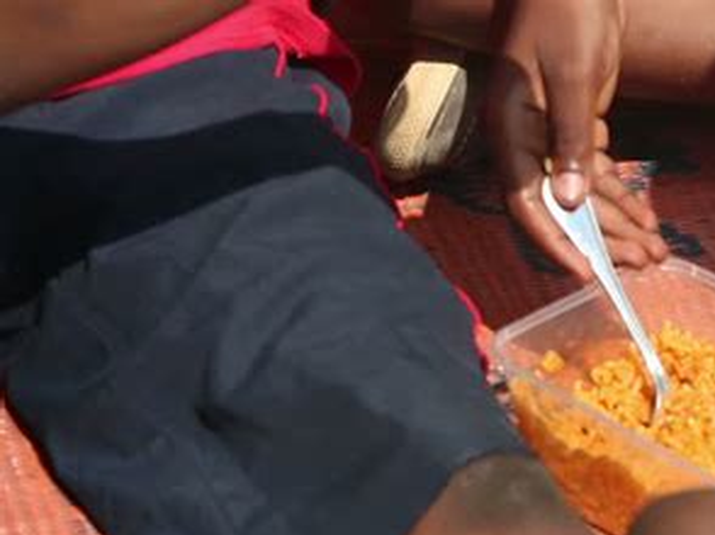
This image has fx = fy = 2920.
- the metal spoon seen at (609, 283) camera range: 4.9 ft
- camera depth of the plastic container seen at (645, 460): 4.7 ft
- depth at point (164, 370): 4.7 ft
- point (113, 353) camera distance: 4.8 ft
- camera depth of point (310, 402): 4.6 ft
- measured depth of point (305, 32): 5.3 ft
